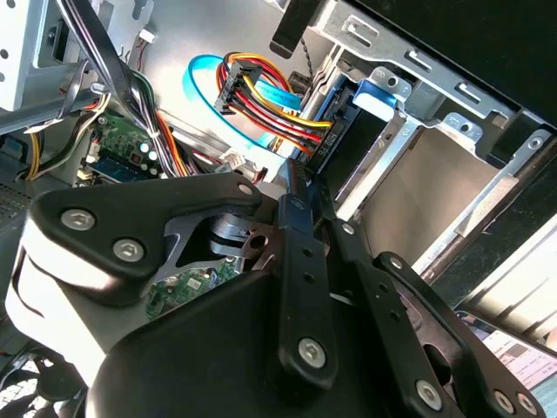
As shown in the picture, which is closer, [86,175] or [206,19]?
[206,19]

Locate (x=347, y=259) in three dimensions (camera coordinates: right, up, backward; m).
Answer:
(0.022, -0.016, -0.106)

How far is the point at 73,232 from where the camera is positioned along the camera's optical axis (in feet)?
0.22

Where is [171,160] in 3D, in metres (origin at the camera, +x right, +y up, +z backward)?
(-0.079, 0.034, -0.256)

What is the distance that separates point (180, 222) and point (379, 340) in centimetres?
5.5

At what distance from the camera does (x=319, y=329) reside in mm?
70

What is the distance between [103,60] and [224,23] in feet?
0.43

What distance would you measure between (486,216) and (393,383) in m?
0.10

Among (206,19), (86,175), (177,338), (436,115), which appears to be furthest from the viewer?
(86,175)

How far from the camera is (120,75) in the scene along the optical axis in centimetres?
18.8

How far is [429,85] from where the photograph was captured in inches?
5.35

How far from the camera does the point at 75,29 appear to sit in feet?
0.55

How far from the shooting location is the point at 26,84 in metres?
0.20

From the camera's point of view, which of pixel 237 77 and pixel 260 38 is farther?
pixel 260 38

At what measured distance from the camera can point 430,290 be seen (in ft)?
0.37

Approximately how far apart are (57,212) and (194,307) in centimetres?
3.4

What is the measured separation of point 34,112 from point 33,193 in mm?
128

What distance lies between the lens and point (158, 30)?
10.99 inches

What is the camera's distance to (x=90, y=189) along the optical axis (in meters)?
0.08

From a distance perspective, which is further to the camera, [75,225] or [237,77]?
[237,77]

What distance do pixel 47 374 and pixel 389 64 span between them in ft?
1.24

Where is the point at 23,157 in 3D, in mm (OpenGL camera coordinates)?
(-247, 48, -331)

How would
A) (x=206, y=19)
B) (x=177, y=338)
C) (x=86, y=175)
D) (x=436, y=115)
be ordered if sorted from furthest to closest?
(x=86, y=175) > (x=206, y=19) > (x=436, y=115) > (x=177, y=338)
